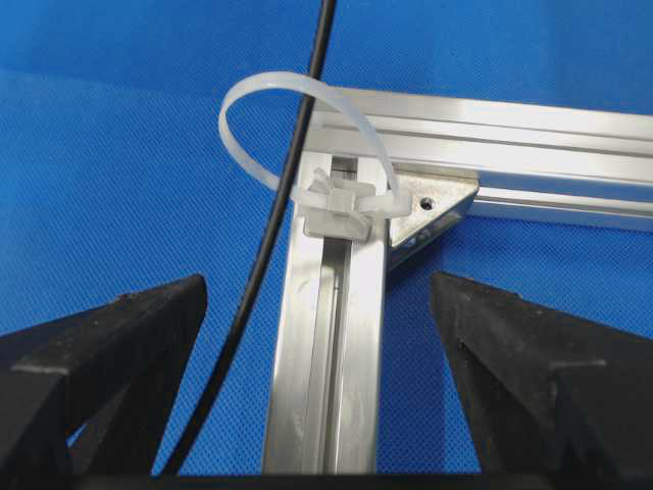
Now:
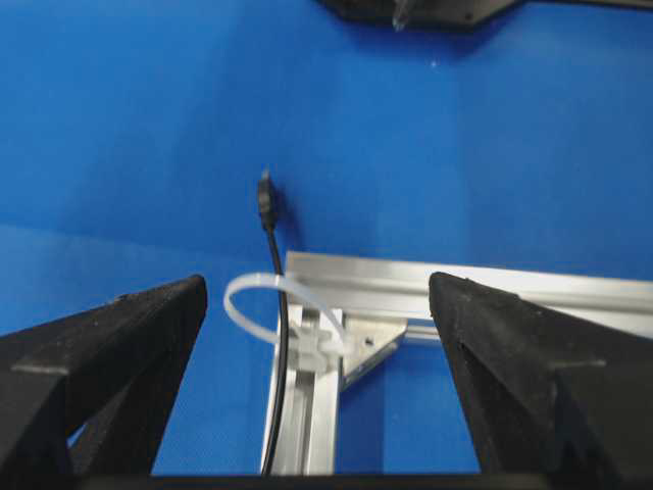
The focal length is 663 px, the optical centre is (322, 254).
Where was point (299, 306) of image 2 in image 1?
[327, 155]
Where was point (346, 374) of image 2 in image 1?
[395, 246]
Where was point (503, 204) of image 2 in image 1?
[598, 44]
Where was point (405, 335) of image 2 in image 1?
[475, 198]
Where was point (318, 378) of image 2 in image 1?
[356, 250]
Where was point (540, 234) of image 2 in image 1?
[648, 81]
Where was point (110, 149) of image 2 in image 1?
out of view
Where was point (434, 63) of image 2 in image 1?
out of view
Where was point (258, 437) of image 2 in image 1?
[270, 335]
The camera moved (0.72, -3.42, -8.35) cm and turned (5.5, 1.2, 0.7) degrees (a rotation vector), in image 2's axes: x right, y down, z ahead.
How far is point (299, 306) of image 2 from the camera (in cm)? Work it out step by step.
Match in image 1: (327, 155)
Lens distortion: small
Without the rotation = (327, 155) rotated by (-5.5, -1.2, -0.7) degrees = (312, 219)
Shift in y = 219 − 306 = -87 px
Pixels from centre = 219 − 254 = -35 px
Depth = (focal length × move down − pixels from centre × move ahead) ÷ shift = (663 × (-3.42) − (-35) × (-8.35)) ÷ (-87) = (-2267.46 − 292.25) ÷ (-87) = -2559.71 ÷ (-87) = 29.4 cm
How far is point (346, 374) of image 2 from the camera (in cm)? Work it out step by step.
Match in image 1: (395, 246)
Lens distortion: small
Without the rotation = (395, 246) rotated by (-5.5, -1.2, -0.7) degrees = (381, 309)
Shift in y = 309 − 374 = -65 px
Pixels from centre = 309 − 254 = 55 px
Depth = (focal length × move down − pixels from centre × move ahead) ÷ shift = (663 × (-3.42) − 55 × (-8.35)) ÷ (-65) = (-2267.46 − (-459.25)) ÷ (-65) = -1808.21 ÷ (-65) = 27.8 cm
